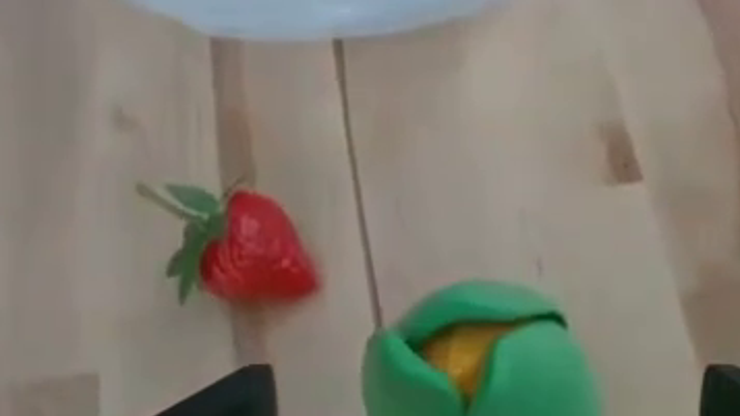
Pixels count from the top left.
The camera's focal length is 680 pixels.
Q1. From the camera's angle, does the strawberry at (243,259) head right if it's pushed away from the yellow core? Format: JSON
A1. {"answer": "no"}

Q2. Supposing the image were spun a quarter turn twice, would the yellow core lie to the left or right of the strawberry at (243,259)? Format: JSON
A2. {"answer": "left"}

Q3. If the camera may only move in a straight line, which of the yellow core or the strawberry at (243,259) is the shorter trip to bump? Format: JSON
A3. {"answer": "the yellow core"}

